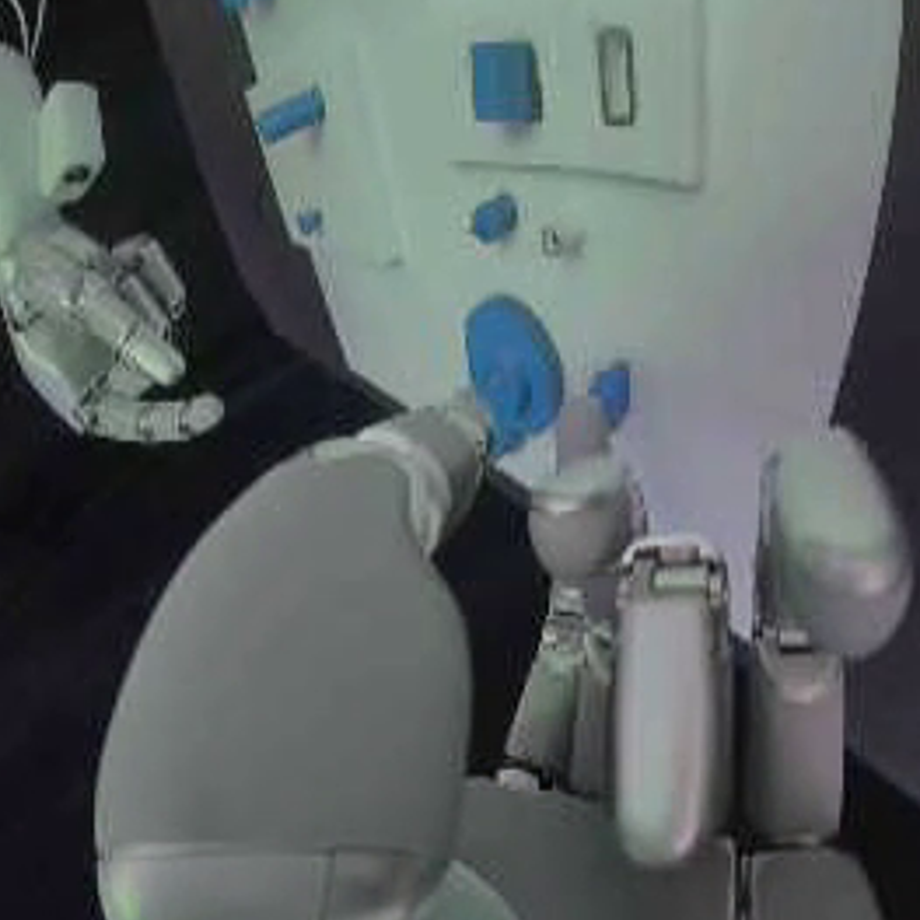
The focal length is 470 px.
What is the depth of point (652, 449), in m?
0.200
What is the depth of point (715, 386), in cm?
15.8
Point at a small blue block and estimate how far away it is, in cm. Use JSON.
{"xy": [501, 75], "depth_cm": 12.5}
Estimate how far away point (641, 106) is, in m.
0.116
